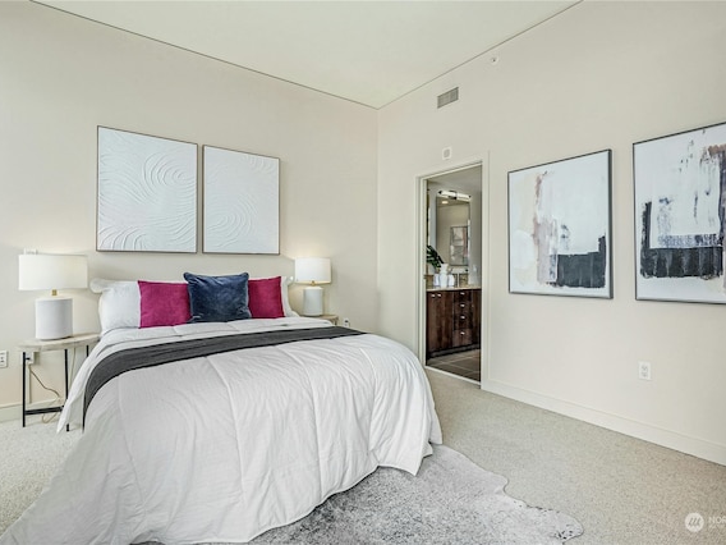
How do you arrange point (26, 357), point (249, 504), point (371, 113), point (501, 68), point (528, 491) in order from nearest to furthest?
point (249, 504)
point (528, 491)
point (26, 357)
point (501, 68)
point (371, 113)

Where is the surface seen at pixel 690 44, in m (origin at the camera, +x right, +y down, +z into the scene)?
(2.05, -1.42, 2.33)

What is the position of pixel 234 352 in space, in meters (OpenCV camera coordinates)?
(-0.67, 0.42, 2.01)

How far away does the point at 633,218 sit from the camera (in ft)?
8.44

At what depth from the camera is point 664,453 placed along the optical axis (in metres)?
2.32

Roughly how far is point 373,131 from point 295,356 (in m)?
3.77

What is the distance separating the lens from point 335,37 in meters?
3.37

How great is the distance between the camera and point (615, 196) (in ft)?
8.73

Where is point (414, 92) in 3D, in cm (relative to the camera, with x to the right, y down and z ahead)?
(60, -208, 439)

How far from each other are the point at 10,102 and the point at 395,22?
3029 mm

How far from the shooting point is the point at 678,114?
2.38 m

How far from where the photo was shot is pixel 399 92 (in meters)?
4.46

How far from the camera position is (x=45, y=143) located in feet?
9.91

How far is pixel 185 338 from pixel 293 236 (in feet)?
6.62

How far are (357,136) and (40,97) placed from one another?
3.02m

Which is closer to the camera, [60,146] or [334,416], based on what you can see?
[334,416]

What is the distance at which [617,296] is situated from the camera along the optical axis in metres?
2.66

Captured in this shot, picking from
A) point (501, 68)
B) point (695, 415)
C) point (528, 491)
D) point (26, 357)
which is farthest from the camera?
point (501, 68)

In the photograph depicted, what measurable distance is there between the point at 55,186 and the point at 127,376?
2318mm

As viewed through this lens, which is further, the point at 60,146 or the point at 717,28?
the point at 60,146

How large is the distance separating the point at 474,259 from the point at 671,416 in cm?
411

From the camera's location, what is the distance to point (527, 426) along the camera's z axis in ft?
8.97
